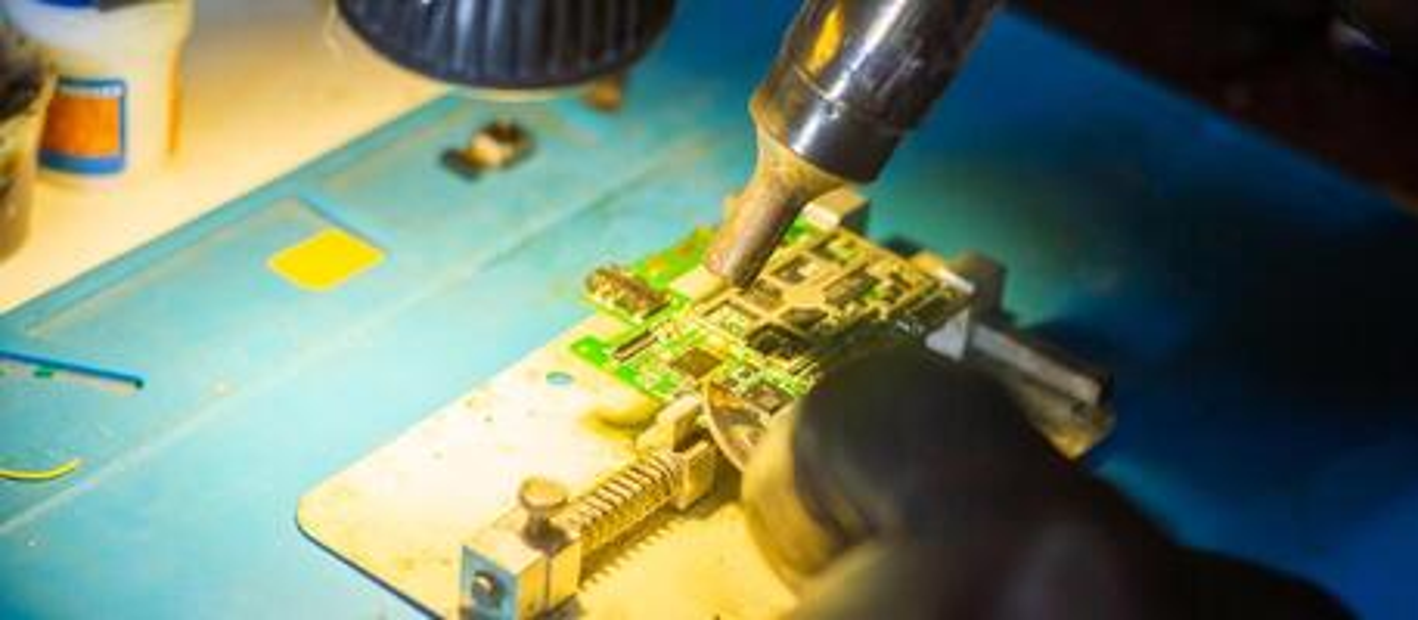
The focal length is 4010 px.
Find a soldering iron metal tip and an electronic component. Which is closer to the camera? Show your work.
Soldering iron metal tip: at (764, 212), depth ≈ 61.5 cm
Electronic component: at (761, 317), depth ≈ 68.2 cm
Comparison: 61.5 < 68.2
Answer: soldering iron metal tip
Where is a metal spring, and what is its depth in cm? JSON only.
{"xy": [622, 500], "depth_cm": 64.0}
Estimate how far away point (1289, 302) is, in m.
0.74
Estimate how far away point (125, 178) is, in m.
0.72
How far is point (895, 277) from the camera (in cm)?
70.0
